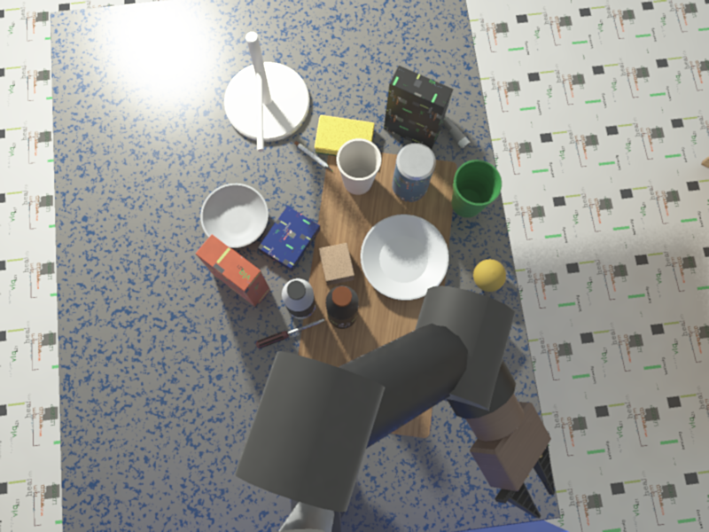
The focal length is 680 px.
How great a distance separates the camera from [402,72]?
1.130 meters

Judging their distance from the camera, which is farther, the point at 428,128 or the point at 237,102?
the point at 237,102

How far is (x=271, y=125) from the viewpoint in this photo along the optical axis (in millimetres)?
1279

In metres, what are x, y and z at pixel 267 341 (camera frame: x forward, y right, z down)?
(1.183, -0.151, 0.131)

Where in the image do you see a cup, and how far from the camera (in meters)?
(475, 187), 1.250 meters

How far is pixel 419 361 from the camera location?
2.262 feet

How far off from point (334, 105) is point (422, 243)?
0.316 metres

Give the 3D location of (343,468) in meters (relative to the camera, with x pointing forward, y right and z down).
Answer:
(0.585, -0.009, 0.173)

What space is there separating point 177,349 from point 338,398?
0.677 meters

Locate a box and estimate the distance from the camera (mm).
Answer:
(416,106), 1156 mm

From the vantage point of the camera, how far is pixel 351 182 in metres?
1.181

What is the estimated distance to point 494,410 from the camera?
76.9cm

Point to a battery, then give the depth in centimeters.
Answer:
[455, 133], 127.6 centimeters

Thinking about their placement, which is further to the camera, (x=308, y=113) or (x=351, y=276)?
(x=308, y=113)

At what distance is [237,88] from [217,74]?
0.057m

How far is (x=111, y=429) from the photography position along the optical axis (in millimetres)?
1160

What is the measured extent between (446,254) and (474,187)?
5.49 inches

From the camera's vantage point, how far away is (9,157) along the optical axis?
2174 millimetres

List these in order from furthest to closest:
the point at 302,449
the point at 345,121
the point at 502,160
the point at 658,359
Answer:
the point at 502,160 → the point at 658,359 → the point at 345,121 → the point at 302,449

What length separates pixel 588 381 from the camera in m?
2.034
